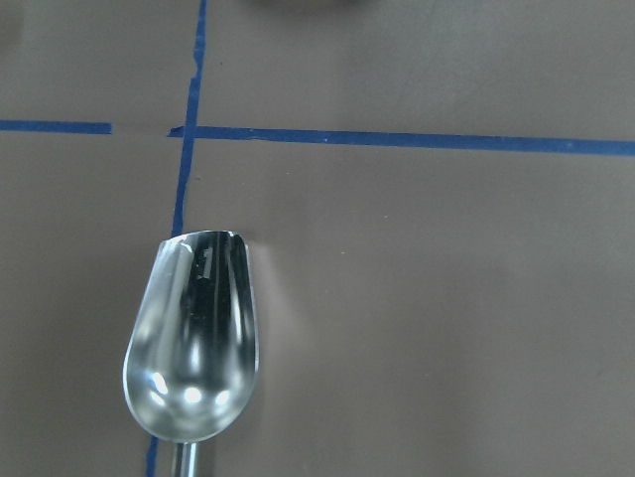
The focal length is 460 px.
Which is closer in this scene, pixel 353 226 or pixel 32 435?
pixel 353 226

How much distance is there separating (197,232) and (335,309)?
0.399ft

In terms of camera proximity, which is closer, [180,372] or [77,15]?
[180,372]

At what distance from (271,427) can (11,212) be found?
29.1 centimetres

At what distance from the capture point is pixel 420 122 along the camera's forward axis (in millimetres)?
335

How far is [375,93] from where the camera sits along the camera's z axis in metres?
0.343

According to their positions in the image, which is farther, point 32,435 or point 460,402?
point 32,435

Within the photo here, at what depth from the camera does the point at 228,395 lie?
1.028 ft

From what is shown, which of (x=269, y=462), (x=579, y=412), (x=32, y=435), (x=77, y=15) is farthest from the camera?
(x=77, y=15)

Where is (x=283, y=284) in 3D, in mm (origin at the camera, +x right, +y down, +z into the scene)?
(-27, 36, 347)

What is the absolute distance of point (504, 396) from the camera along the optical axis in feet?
1.023

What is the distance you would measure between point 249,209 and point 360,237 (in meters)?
0.089

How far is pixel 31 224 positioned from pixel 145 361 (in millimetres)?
182

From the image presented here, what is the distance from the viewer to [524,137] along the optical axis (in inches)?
12.61

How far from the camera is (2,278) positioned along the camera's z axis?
1.300ft

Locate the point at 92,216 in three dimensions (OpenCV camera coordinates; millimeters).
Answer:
(-189, -17, 384)

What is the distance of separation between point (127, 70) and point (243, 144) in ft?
0.415

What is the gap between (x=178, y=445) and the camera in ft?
1.159

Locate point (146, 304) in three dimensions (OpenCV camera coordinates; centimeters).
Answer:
(-12.3, 4.8, 32.7)

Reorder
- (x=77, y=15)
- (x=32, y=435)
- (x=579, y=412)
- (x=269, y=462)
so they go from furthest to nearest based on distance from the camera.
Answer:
(x=77, y=15), (x=32, y=435), (x=269, y=462), (x=579, y=412)

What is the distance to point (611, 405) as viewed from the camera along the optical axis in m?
0.299

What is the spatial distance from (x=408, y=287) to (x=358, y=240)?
0.161ft

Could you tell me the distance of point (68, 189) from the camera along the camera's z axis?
39.1cm
